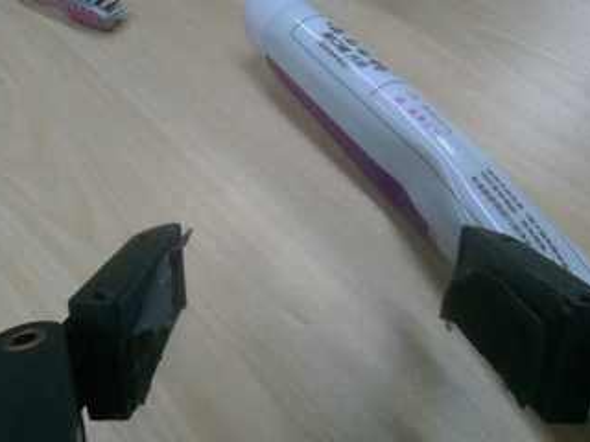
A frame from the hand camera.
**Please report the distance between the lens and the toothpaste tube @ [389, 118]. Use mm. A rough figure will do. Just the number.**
133

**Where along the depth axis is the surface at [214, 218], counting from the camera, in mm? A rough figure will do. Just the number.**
147

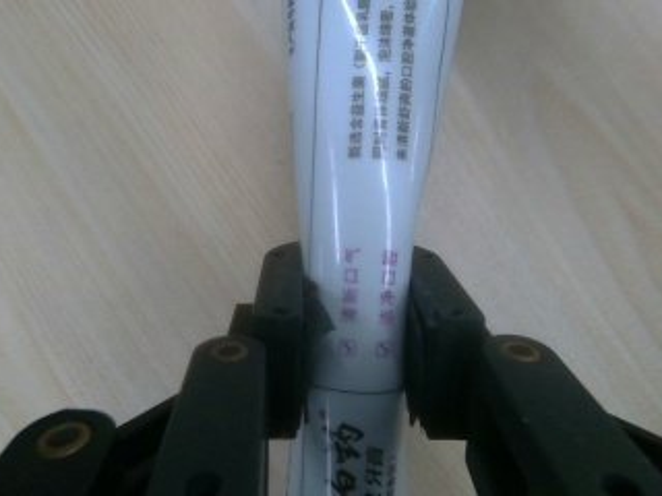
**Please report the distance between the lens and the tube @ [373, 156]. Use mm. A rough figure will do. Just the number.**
81

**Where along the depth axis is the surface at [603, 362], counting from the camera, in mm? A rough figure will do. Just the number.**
150

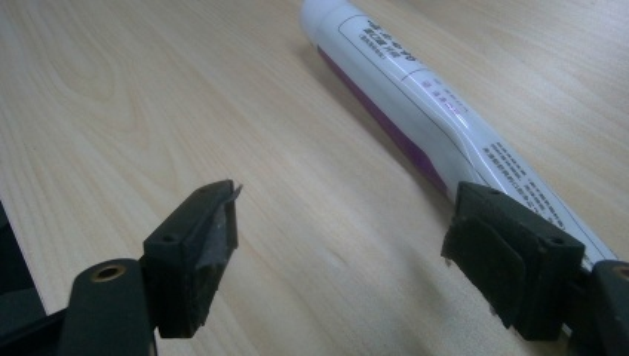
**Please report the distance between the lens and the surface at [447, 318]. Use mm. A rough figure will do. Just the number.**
117

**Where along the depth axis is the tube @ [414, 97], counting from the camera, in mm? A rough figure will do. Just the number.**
131

